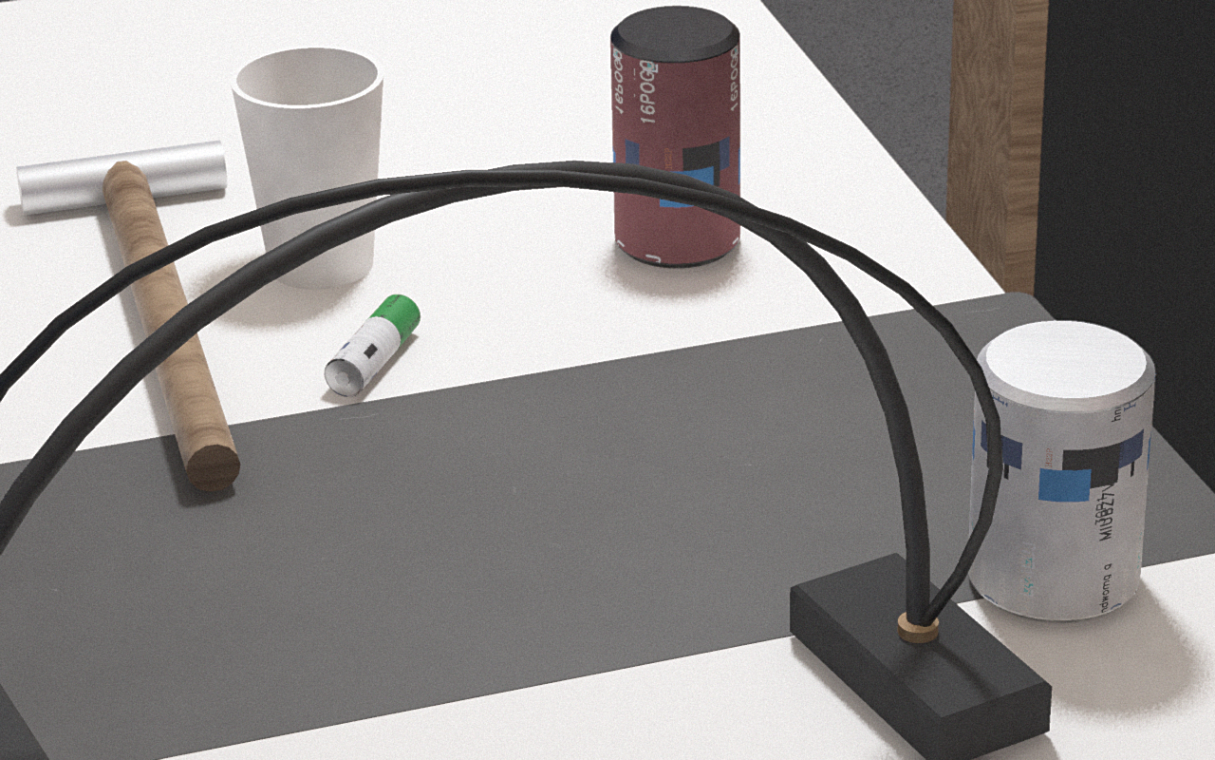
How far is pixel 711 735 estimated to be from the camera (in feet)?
4.17

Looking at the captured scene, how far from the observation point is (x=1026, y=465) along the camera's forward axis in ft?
4.26

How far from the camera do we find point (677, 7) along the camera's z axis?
161.4cm

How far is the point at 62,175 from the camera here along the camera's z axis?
1683 millimetres

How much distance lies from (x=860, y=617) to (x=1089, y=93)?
90.8cm

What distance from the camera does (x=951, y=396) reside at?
4.934 feet

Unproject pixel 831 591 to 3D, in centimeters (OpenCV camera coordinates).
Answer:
(9.4, 8.8, 131.3)

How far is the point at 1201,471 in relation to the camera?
2.04 metres

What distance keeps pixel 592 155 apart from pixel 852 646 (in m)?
0.53

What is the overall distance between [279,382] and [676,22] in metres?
0.28

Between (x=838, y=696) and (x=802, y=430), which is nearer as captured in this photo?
(x=838, y=696)

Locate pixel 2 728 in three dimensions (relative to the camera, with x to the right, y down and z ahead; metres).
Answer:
(-0.205, 0.118, 1.065)

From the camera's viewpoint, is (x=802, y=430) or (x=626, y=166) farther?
(x=802, y=430)

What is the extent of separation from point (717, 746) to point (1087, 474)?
0.623 feet

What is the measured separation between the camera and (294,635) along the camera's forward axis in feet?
4.40

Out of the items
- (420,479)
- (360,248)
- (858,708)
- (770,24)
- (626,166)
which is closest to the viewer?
(626,166)

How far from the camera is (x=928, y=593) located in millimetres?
1282
